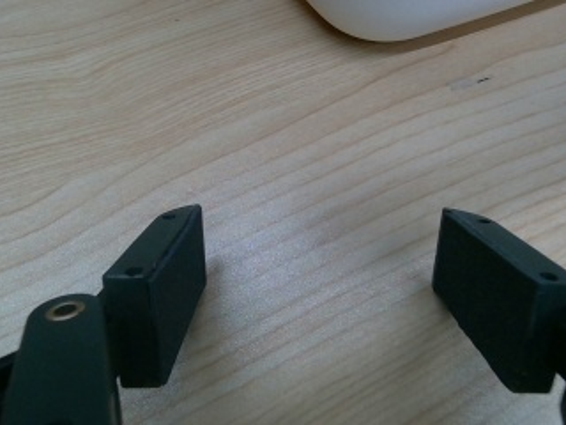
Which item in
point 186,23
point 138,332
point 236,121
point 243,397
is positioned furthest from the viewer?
point 186,23

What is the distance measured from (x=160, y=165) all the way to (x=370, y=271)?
2.97 inches

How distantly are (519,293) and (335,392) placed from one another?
0.051 m

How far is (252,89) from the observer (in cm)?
14.5

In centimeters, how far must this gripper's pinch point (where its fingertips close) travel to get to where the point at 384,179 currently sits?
3.2

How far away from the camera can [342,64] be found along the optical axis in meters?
0.152

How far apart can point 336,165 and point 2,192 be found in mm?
108

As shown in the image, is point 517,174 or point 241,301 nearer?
point 241,301

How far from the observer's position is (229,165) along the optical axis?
0.128m

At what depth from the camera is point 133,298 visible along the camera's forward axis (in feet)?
0.210

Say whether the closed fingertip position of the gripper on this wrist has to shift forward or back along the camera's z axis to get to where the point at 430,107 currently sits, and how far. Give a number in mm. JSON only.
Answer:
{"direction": "forward", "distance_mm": 27}

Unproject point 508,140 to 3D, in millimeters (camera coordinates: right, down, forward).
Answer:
(79, -25, 133)

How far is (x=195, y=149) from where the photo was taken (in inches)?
5.14

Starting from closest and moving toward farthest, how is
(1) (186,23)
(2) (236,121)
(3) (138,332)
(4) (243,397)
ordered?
(3) (138,332) → (4) (243,397) → (2) (236,121) → (1) (186,23)

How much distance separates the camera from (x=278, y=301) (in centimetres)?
10.6

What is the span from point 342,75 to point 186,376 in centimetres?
11.8

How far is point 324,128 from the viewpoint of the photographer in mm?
136

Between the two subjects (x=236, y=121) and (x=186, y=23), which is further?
(x=186, y=23)

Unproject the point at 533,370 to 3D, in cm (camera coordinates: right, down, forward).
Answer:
(4.3, 2.7, 6.5)

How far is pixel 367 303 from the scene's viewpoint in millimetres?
105

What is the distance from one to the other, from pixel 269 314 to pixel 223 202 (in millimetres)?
38

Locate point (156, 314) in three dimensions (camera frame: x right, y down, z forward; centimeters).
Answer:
(-2.2, 1.7, 6.6)

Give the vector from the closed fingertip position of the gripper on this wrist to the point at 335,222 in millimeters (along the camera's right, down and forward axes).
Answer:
(6, -5, 4)

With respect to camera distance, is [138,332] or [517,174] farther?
[517,174]

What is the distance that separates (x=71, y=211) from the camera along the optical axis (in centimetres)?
11.9

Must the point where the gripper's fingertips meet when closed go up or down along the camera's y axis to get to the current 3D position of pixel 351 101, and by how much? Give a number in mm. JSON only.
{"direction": "up", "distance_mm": 48}

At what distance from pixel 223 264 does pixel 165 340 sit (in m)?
0.042
